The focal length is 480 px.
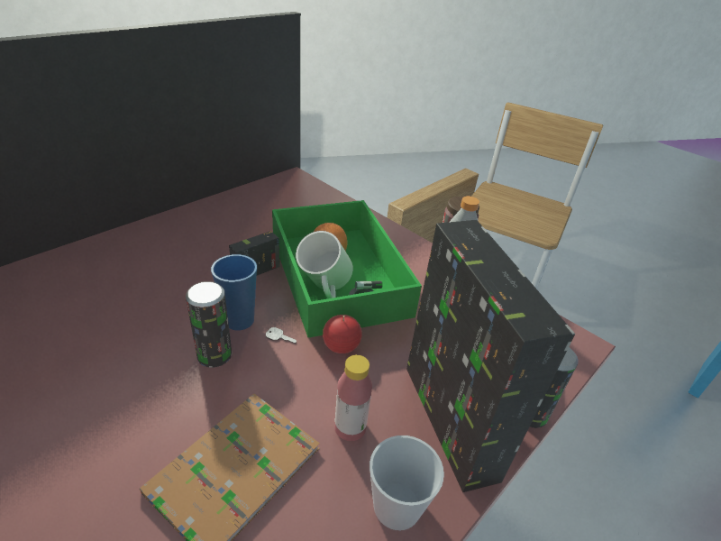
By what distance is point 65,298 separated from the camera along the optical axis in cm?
83.9

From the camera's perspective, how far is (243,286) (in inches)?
29.48

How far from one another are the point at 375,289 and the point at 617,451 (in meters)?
1.391

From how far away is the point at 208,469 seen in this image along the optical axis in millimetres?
602

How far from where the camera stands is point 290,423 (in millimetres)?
664

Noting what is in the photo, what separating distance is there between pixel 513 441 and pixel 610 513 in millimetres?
1332

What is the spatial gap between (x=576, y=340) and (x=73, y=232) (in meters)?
0.984

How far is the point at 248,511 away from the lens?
1.854 ft

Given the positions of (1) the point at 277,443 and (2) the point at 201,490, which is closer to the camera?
(2) the point at 201,490

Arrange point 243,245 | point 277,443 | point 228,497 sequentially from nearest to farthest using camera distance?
point 228,497 → point 277,443 → point 243,245

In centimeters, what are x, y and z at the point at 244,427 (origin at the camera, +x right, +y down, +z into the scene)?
(-15.7, 21.3, 65.2)

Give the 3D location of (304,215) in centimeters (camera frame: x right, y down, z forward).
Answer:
(-11.8, -11.6, 101.1)

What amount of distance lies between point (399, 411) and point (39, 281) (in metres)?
0.684

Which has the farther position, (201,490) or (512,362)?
(201,490)

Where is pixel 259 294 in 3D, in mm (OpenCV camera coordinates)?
(-187, 44, 889)

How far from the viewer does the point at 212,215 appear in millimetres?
1086

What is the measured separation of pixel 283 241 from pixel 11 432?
1.627ft

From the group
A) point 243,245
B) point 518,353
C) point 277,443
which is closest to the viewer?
point 518,353

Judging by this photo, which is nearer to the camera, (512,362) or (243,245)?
(512,362)

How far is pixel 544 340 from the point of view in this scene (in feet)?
1.496

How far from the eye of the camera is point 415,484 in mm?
602

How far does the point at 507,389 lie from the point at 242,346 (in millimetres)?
450

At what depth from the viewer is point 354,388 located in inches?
23.71
